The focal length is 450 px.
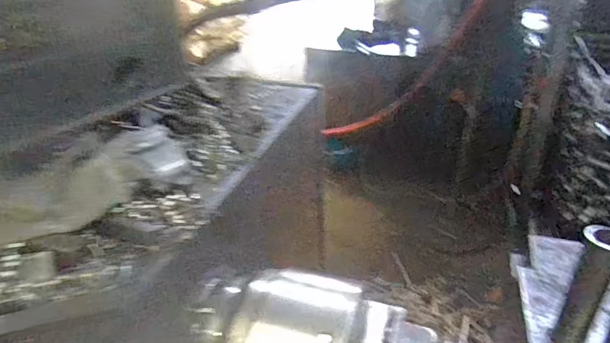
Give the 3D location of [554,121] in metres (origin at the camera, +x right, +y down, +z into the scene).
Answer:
(1.101, -0.219, 1.958)

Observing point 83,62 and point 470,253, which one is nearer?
point 83,62

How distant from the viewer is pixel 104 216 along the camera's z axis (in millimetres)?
486

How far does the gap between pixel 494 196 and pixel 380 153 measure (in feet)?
2.146

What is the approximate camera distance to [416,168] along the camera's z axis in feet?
8.001

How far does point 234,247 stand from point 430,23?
211.0 cm

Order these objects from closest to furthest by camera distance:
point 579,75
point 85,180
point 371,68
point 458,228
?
point 85,180 < point 579,75 < point 458,228 < point 371,68

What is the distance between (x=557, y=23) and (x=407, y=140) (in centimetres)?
89.4

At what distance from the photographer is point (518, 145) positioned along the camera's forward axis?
2.103 m

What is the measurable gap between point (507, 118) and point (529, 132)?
0.119 metres

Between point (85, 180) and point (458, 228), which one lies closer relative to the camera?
point (85, 180)

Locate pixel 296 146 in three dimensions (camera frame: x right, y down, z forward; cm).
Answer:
(-1.4, -4.6, 82.3)

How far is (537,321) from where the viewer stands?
661 mm

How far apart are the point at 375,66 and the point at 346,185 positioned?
2.173ft

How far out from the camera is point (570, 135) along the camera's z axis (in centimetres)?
190.6

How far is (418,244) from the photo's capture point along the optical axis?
218.7cm

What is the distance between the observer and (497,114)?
214.3cm

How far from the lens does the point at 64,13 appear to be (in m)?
0.477

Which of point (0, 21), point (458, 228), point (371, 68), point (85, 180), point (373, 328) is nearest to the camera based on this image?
point (0, 21)

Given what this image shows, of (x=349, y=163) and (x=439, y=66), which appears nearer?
(x=439, y=66)

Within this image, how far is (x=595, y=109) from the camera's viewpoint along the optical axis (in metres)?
1.822

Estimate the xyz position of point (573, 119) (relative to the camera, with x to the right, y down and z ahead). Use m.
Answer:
(1.146, -0.223, 1.889)

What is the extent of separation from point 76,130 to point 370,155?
2.163 metres
